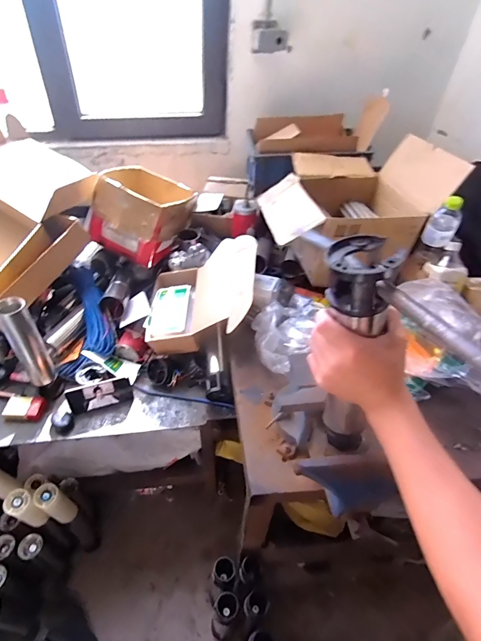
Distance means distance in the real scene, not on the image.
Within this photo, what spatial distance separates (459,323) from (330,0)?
4.068 ft

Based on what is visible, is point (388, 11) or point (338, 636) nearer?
point (338, 636)

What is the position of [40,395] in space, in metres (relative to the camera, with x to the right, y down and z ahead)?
(-0.536, 0.202, 0.902)

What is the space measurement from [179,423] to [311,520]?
611mm

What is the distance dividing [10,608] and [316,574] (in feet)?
3.120

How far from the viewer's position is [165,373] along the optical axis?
37.62 inches

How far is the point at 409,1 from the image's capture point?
1379 millimetres

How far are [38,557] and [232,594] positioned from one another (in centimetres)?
59.7

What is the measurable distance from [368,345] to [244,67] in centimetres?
142.8

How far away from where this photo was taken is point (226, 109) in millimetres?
1542

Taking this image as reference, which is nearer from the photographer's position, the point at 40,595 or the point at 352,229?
the point at 352,229

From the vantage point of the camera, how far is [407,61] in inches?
61.79

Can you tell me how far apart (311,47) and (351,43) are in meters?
0.147

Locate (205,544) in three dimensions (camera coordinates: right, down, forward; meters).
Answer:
(-0.126, 0.800, 1.198)

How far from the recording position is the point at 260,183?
3.923 ft

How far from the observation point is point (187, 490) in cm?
134.0

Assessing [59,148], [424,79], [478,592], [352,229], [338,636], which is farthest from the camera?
[424,79]

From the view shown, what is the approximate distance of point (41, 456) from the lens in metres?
1.131

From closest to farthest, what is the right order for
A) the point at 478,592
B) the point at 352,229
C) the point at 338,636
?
the point at 478,592 → the point at 352,229 → the point at 338,636

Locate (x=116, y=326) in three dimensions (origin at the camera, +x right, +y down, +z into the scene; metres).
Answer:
(-0.361, 0.020, 1.008)

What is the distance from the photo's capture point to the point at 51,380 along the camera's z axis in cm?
91.4

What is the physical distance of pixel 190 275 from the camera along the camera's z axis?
42.65 inches

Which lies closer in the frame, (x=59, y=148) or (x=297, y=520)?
(x=297, y=520)
